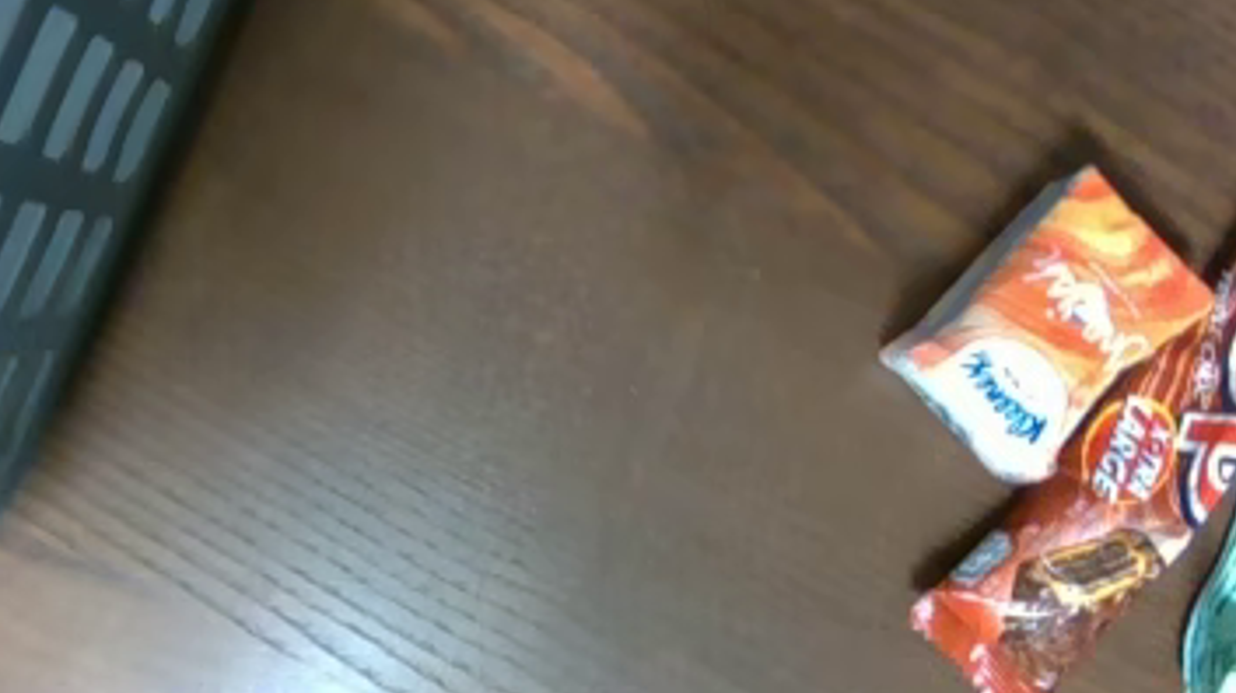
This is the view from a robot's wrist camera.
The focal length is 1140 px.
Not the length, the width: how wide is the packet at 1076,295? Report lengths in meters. 0.048 m
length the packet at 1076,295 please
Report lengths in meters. 0.074 m
